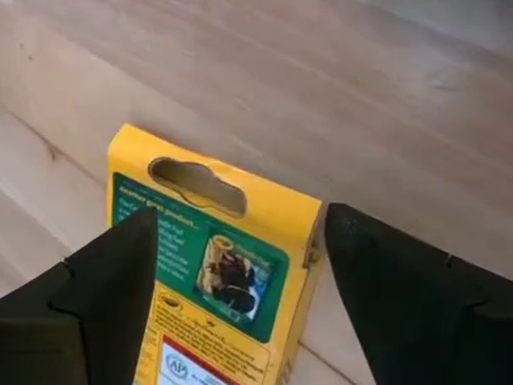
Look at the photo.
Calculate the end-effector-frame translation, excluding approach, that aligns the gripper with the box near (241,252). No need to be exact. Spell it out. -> Left zero centimetres / down one centimetre.
